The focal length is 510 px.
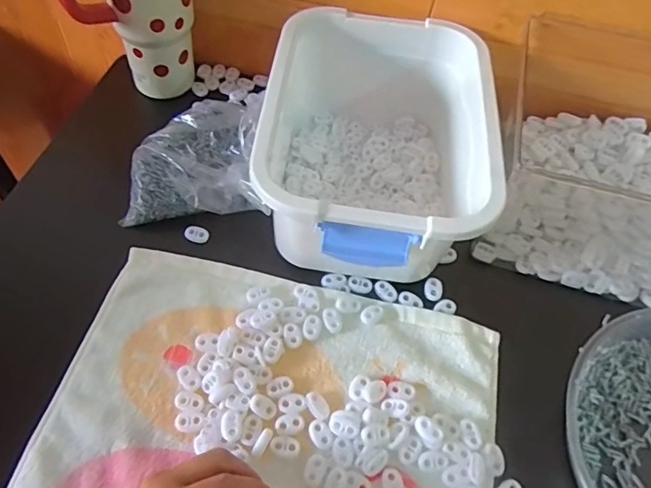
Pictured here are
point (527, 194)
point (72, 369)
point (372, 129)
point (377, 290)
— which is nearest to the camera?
point (72, 369)

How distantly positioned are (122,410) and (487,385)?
291 mm

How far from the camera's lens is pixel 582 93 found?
53.4cm

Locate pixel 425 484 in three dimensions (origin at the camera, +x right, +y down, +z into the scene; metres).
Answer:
(0.071, 0.174, 0.378)

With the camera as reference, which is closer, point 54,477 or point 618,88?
point 54,477

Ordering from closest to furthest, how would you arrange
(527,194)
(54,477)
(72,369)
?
(54,477), (72,369), (527,194)

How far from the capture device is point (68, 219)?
1.753 ft

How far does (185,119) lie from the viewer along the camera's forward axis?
50.2 cm

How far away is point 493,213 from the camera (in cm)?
37.2

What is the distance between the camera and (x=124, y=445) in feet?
1.206

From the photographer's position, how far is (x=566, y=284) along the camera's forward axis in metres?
0.484

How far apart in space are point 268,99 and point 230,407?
24.8 centimetres

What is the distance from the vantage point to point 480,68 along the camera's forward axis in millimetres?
464

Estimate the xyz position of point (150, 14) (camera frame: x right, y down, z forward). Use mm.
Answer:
(-173, -226, 481)

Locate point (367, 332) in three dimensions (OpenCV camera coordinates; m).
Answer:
(0.034, 0.075, 0.437)

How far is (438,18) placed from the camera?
19.93 inches

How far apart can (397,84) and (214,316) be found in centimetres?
33.4

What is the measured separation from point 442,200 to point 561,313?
154mm

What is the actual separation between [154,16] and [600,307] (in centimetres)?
50.7

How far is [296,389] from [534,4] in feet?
1.327

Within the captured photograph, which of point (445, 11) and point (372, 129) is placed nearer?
point (445, 11)

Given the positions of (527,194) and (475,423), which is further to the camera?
(527,194)

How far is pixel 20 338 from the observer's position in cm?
50.8
